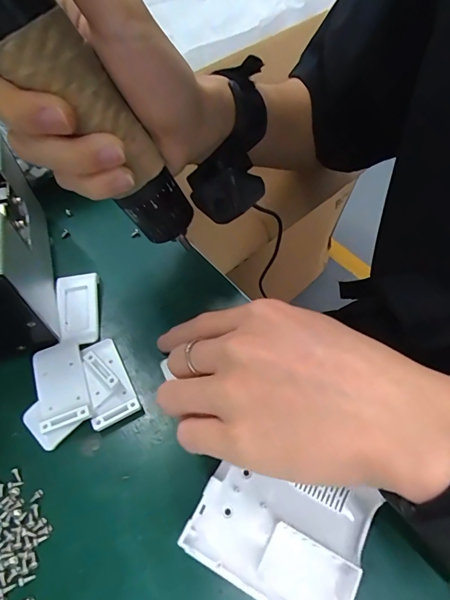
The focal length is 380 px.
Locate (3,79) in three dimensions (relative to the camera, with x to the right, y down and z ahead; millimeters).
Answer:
(-90, -90, 155)

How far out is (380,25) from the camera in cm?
22.8

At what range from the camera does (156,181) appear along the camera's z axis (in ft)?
0.652

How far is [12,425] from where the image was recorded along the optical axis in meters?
0.225

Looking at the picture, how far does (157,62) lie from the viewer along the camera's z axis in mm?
167

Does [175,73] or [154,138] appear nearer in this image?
[175,73]

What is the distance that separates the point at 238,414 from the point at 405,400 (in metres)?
0.067

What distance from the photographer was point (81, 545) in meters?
0.193

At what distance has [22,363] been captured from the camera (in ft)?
0.778

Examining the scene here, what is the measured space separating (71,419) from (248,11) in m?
0.571

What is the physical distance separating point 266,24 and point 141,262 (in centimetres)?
35.8

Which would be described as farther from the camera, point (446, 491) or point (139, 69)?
point (139, 69)

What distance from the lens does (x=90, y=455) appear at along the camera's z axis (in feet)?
0.710

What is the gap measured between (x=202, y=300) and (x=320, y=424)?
140 millimetres

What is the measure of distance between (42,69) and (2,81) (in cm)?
1.9

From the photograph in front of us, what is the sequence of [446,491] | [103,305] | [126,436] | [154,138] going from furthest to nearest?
[103,305] → [126,436] → [154,138] → [446,491]

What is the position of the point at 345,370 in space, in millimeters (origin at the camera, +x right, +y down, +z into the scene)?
(49, 29, 155)

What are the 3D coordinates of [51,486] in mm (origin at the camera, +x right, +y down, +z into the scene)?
(-95, 102, 207)

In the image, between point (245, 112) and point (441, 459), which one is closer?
point (441, 459)

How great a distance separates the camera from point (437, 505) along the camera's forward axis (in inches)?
4.85

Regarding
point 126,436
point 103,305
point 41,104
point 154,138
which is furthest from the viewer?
point 103,305

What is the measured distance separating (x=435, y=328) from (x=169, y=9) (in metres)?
0.607

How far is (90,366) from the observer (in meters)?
0.230
